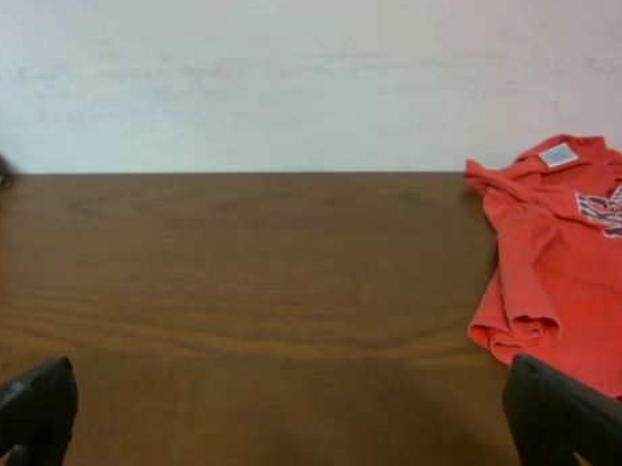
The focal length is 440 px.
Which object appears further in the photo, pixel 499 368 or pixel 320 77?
pixel 320 77

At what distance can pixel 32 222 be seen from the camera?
509mm

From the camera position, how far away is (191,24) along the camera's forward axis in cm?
52.9

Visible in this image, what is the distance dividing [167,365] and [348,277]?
0.177 metres

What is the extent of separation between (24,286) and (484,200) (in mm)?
497

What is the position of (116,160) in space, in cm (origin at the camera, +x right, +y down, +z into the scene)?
(-28.8, -10.7, 62.8)

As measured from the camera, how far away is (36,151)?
62.5 cm

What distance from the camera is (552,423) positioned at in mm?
82

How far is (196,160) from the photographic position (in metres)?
0.622

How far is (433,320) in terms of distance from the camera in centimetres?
35.7

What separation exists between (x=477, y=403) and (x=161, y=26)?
53.1cm

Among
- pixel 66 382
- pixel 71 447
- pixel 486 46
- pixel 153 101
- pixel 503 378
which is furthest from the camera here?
pixel 153 101

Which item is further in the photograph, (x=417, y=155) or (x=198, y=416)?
(x=417, y=155)

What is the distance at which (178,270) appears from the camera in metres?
0.420

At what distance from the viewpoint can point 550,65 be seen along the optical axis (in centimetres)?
54.0

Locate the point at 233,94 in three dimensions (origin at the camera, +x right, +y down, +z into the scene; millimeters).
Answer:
(-104, -183, 572)

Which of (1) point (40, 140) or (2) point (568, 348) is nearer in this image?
(2) point (568, 348)

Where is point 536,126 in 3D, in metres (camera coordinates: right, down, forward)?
(0.292, -0.138, 0.579)

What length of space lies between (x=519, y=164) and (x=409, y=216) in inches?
6.98

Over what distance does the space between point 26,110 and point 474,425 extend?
66.6cm

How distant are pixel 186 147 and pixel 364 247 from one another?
315mm

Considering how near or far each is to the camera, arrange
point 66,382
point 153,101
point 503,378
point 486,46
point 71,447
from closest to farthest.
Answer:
point 66,382 < point 71,447 < point 503,378 < point 486,46 < point 153,101

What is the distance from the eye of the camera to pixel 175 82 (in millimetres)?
566
